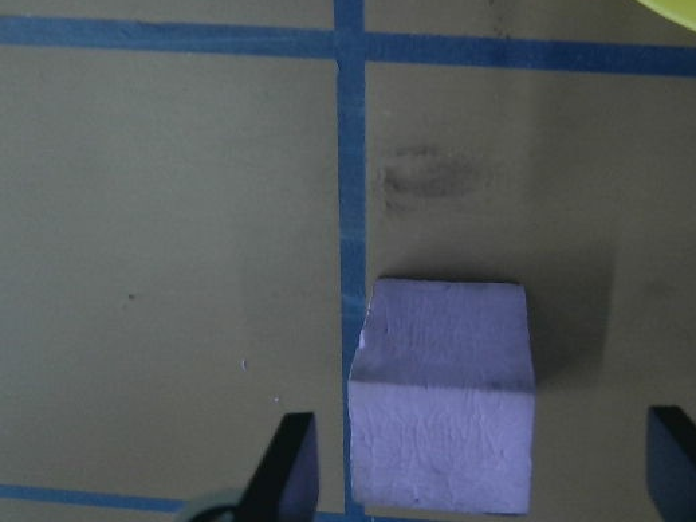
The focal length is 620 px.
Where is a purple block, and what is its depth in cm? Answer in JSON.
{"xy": [443, 368], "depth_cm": 19.8}
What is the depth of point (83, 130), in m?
0.224
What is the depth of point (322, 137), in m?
0.220
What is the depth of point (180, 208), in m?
0.236
